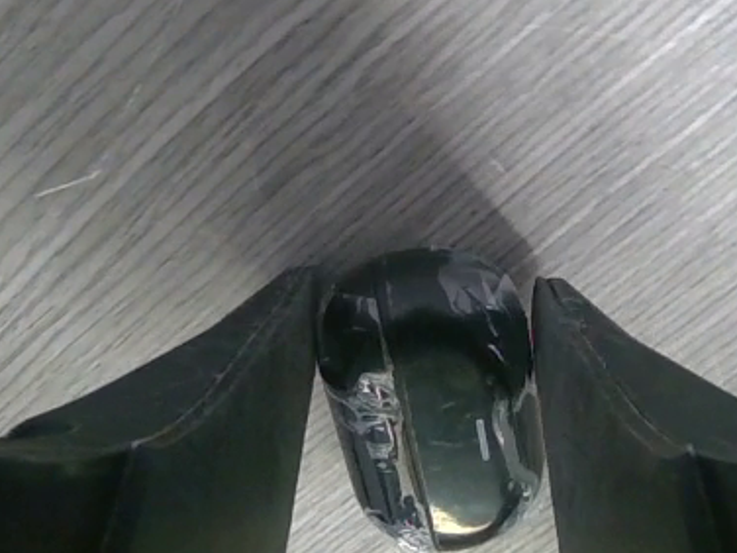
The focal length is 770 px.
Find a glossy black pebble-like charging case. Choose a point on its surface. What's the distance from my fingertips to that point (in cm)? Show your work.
Where the fingertips would meet: at (421, 295), depth ≈ 14.9 cm
Glossy black pebble-like charging case: at (438, 391), depth ≈ 13.5 cm
Ahead = object depth - fingertip depth = 13.5 - 14.9 = -1.4 cm
Right of the fingertips ≈ 0.3 cm
Down from the fingertips ≈ 1.5 cm
Total distance = √(ahead² + right² + down²) = √((-1.4)² + 0.3² + 1.5²) = 2.1 cm
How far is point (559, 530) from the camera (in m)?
0.12
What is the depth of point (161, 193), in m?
0.14
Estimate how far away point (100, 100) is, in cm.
13.2
